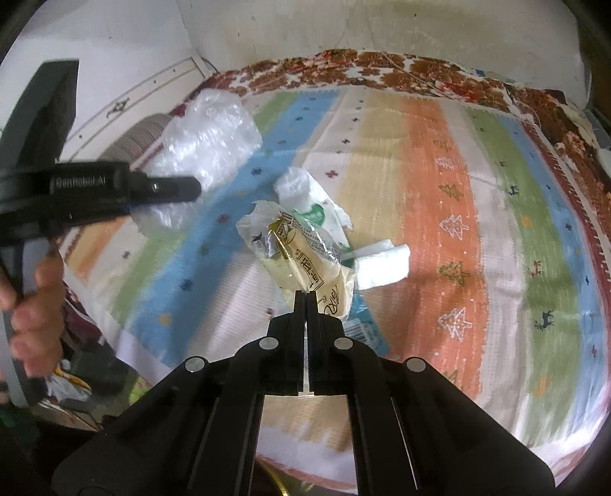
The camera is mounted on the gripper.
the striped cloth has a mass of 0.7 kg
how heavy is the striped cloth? 0.7 kg
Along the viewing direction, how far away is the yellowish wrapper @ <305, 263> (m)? 0.132 metres
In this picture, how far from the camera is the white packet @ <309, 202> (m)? 0.314 metres
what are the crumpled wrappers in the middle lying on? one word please cloth
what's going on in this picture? a hand holds a black gripper device over a colorful striped cloth with a few crumpled wrappers lying on it.
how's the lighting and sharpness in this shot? it's fairly evenly lit but a bit soft and hazy.
